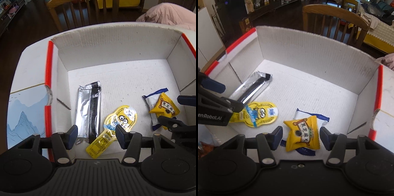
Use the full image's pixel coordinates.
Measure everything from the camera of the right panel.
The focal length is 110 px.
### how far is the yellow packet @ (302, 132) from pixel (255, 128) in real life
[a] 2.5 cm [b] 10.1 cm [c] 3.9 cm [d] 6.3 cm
[b]

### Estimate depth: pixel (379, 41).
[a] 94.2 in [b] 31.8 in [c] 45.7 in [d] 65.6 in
[c]

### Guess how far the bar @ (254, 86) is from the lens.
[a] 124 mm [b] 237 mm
[b]

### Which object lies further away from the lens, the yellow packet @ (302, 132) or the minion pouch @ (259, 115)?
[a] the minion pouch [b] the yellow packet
[a]

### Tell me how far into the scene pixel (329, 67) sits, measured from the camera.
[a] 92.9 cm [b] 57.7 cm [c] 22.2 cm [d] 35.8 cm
[c]

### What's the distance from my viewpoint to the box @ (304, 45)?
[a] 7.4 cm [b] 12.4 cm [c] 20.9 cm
[c]

